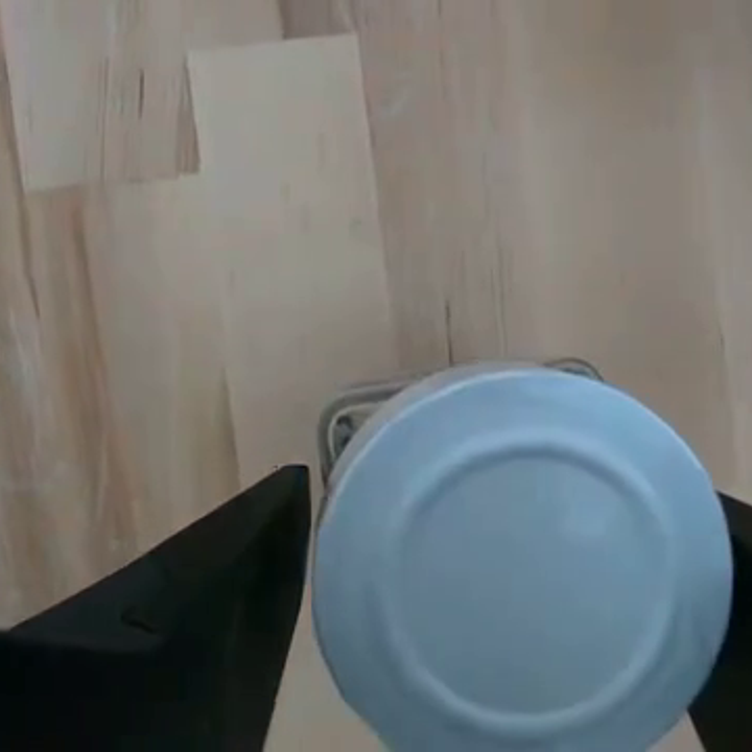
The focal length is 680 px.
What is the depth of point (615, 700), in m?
0.071
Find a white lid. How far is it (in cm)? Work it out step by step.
Pixel: (525, 552)
Edges: (316, 558), (730, 558)
Size in the image = 730 - 316 = 414 px
Physical size ≈ 4.5 cm
Depth = focal length * physical size / size in the image = 680 * 4.5 / 414 = 7.4 cm
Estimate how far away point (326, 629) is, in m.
0.073
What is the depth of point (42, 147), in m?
0.169
